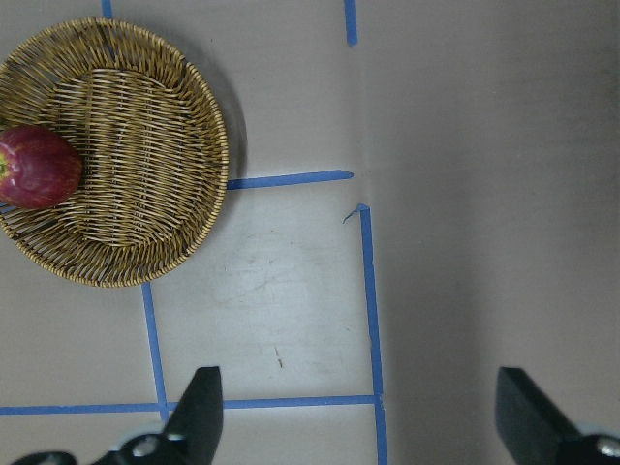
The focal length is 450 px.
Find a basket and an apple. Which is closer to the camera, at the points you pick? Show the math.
Basket: pixel (102, 81), depth ~ 44.3 cm
Apple: pixel (42, 167), depth ~ 39.5 cm
Comparison: 39.5 < 44.3
Closer to the camera: apple
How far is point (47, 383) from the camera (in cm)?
50.1
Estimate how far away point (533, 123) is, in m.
0.418
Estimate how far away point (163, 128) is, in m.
0.446
